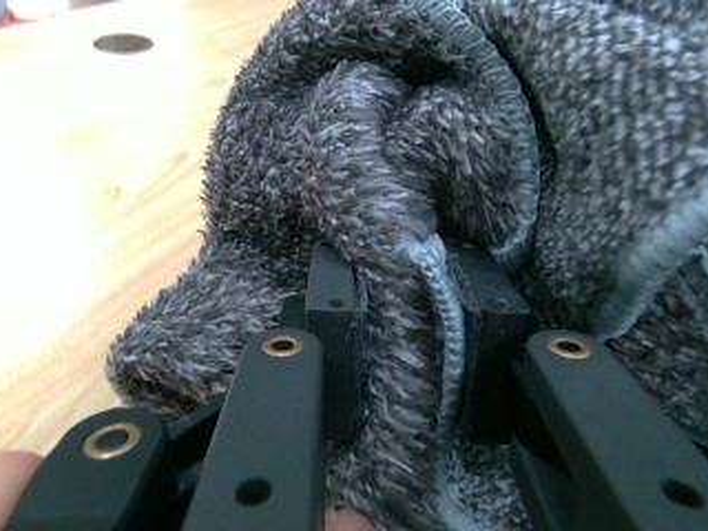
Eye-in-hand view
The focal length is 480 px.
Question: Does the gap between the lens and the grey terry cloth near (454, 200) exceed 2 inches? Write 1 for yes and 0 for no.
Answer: 1

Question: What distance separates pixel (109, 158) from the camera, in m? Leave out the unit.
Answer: 0.290

